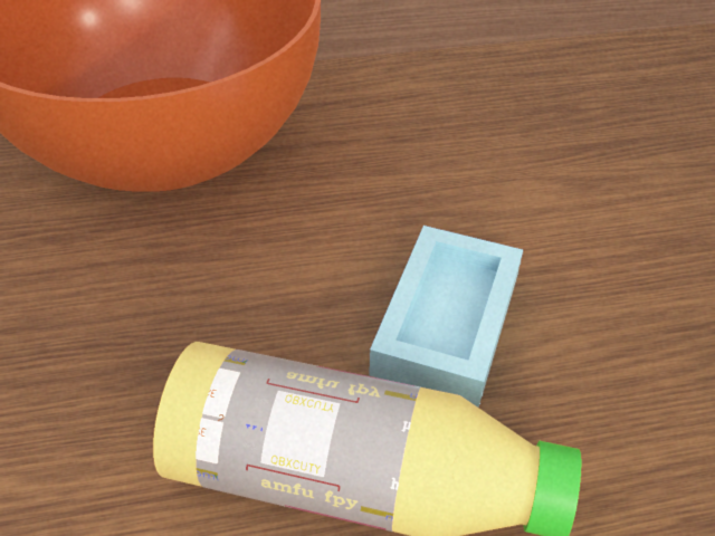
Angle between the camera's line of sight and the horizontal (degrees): 46 degrees
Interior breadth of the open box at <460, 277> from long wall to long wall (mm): 30 mm
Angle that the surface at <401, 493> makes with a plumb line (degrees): 32 degrees
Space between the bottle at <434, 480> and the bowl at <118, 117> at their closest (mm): 96 mm
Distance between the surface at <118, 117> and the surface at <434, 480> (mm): 192 mm
